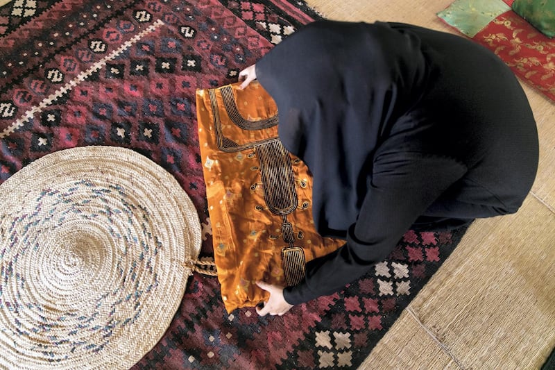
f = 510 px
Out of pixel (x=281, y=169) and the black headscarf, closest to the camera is the black headscarf.
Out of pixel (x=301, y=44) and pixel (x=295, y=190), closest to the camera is pixel (x=301, y=44).
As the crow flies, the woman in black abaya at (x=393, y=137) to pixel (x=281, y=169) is two feet.
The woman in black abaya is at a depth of four feet.
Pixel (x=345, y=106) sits four feet from the camera.
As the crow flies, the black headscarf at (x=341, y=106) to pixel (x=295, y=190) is two feet.
